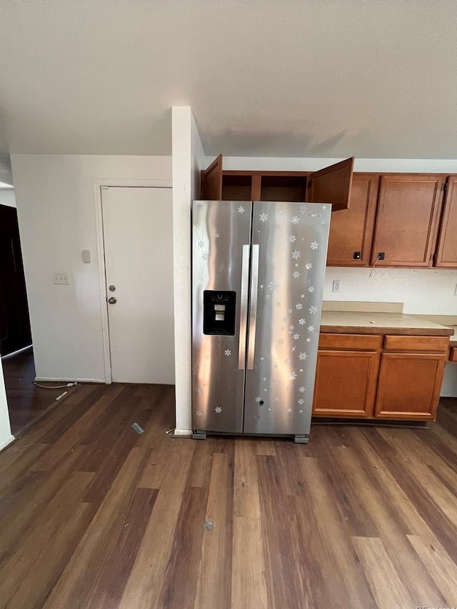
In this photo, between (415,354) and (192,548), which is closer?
(192,548)

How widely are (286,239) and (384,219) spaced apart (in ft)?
3.87

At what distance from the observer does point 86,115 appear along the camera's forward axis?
1.78 m

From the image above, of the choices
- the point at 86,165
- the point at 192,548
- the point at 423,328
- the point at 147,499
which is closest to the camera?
the point at 192,548

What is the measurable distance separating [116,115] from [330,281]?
232cm

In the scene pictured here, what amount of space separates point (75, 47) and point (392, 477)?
3.10 meters

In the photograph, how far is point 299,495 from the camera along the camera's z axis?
1.57 metres

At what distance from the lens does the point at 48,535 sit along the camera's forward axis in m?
1.32

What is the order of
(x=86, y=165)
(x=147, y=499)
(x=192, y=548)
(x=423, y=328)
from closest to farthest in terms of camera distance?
1. (x=192, y=548)
2. (x=147, y=499)
3. (x=423, y=328)
4. (x=86, y=165)

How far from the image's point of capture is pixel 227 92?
149 centimetres

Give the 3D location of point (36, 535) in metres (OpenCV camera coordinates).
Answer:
(-1.02, 1.22, 1.32)

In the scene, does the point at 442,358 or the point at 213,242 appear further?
the point at 442,358

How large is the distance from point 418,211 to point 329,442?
7.09 ft

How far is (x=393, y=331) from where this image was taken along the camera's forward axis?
2.06 m

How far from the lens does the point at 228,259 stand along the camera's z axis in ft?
5.76

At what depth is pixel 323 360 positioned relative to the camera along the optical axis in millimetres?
2114

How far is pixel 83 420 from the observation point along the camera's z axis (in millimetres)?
2248

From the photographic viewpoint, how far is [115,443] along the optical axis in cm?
198

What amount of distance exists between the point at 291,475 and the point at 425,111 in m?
2.58

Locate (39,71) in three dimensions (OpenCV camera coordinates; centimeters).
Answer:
(-102, -126, 136)

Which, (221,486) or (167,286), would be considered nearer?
(221,486)

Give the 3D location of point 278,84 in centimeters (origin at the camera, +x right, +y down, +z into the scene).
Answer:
(28, -124, 141)

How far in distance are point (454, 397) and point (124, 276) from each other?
386 centimetres
